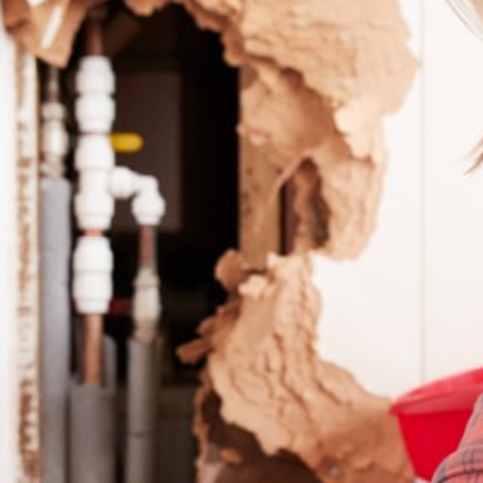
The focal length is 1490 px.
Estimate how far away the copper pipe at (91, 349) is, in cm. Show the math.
Edges: (92, 314), (92, 385)
Physical size ≈ 12.5 cm
Size in the image = 385 − 314 = 71 px
Depth = focal length × physical size ÷ size in the image = 1490 × 12.5 ÷ 71 = 262.3 cm
